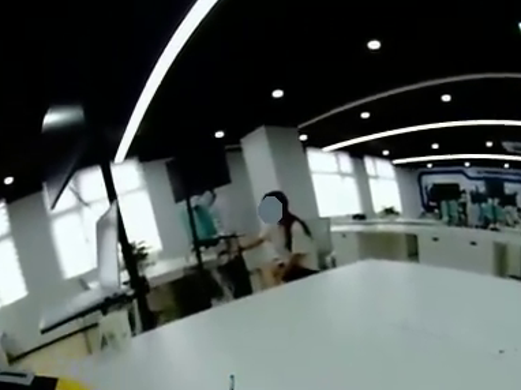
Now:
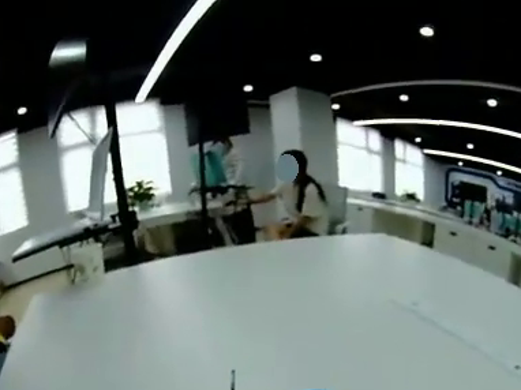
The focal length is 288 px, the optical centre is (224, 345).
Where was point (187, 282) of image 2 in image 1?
[211, 337]
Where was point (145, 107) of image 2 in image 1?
[125, 166]
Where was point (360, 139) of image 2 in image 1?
[332, 165]
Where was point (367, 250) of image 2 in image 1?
[360, 278]
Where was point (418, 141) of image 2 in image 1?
[385, 153]
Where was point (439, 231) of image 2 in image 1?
[422, 240]
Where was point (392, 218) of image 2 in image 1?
[375, 238]
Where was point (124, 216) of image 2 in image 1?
[136, 282]
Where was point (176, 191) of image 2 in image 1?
[167, 248]
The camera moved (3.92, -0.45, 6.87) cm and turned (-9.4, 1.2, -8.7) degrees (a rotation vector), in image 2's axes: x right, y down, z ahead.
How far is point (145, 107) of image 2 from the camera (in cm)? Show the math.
Same point in image 1: (125, 166)
Lens distortion: too large to triangulate
Depth by eye ≈ 297.6 cm
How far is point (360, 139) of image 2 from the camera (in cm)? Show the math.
Same point in image 1: (332, 165)
Lens distortion: too large to triangulate
Depth by eye ≈ 396.3 cm
